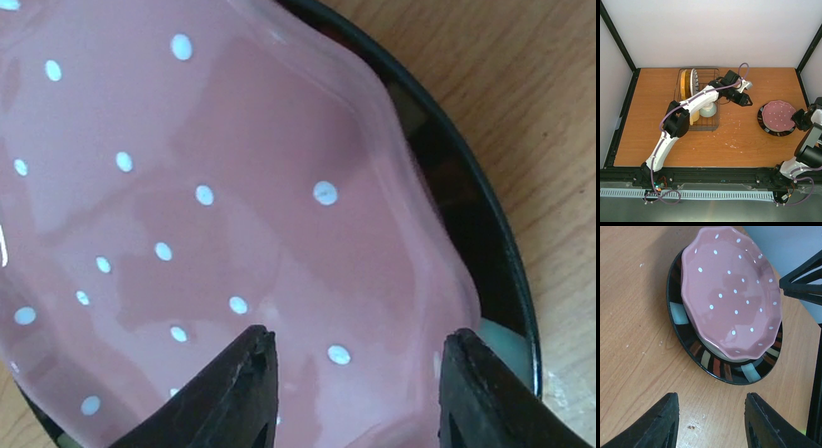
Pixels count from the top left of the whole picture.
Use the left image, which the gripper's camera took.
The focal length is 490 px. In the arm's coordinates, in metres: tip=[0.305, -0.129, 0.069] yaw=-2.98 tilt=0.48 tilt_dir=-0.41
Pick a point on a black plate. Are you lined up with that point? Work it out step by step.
Black plate: at (456, 187)
Where the gripper would land: (408, 285)
Offset right in the picture ≈ 0.011 m
Offset up in the picture ≈ 0.026 m
Picture right, in the arm's axes = (cos(yaw), sin(yaw)) = (cos(-2.98), sin(-2.98)) = (-0.987, -0.161)
Picture up, in the arm's axes = (-sin(yaw), cos(yaw)) = (0.161, -0.987)
Move = offset right × picture right + offset up × picture up = 0.011 × (-0.987, -0.161) + 0.026 × (0.161, -0.987) = (-0.007, -0.027) m
Goal = tip + move = (0.305, -0.129) + (-0.007, -0.027) = (0.298, -0.156) m
Length of the move = √((-0.007)² + (-0.027)²) = 0.028 m
Lined up (within 0.02 m)? 0.028 ≥ 0.02, so no
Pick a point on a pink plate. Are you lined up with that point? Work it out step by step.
Pink plate: at (178, 168)
Where the gripper would land: (408, 285)
Offset right in the picture ≈ -0.066 m
Offset up in the picture ≈ 0.026 m
Picture right, in the arm's axes = (cos(yaw), sin(yaw)) = (cos(-2.98), sin(-2.98)) = (-0.987, -0.161)
Picture up, in the arm's axes = (-sin(yaw), cos(yaw)) = (0.161, -0.987)
Move = offset right × picture right + offset up × picture up = -0.066 × (-0.987, -0.161) + 0.026 × (0.161, -0.987) = (0.069, -0.015) m
Goal = tip + move = (0.305, -0.129) + (0.069, -0.015) = (0.374, -0.144) m
Length of the move = √(0.069² + (-0.015)²) = 0.071 m
Lined up (within 0.02 m)? 0.071 ≥ 0.02, so no
